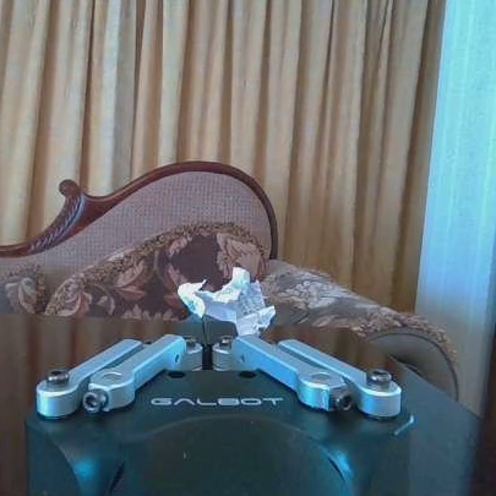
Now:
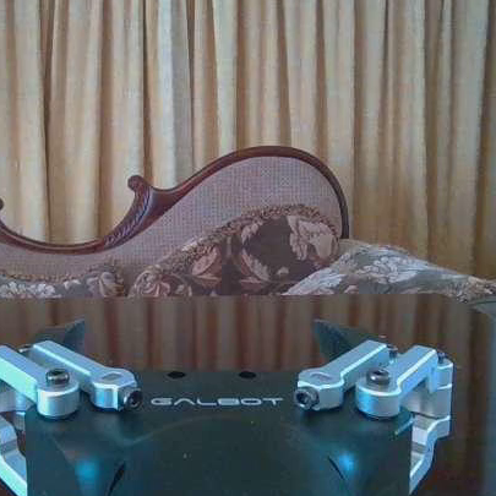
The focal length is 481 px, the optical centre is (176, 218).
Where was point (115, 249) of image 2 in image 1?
[40, 254]
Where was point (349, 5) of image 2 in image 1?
[295, 32]
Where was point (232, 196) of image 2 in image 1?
[164, 209]
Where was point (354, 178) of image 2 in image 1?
[287, 200]
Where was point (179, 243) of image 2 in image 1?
[107, 252]
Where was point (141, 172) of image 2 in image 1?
[76, 176]
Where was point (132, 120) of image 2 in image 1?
[72, 122]
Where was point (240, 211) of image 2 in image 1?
[171, 225]
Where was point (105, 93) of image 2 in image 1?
[46, 92]
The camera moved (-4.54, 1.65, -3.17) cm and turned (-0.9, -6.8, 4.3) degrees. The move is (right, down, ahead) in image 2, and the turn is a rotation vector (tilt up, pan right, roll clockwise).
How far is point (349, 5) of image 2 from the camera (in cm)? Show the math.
Match in image 1: (295, 32)
Lens distortion: small
Without the rotation = (295, 32) rotated by (0.9, 6.8, -4.3) degrees = (343, 5)
Disparity in x = 343 − 349 = -6 px, too small to triangulate
Depth by eye ≈ 233.2 cm
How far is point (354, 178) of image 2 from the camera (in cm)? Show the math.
Match in image 1: (287, 200)
Lens distortion: small
Without the rotation = (287, 200) rotated by (0.9, 6.8, -4.3) degrees = (347, 181)
Disparity in x = 347 − 354 = -7 px, too small to triangulate
Depth by eye ≈ 240.2 cm
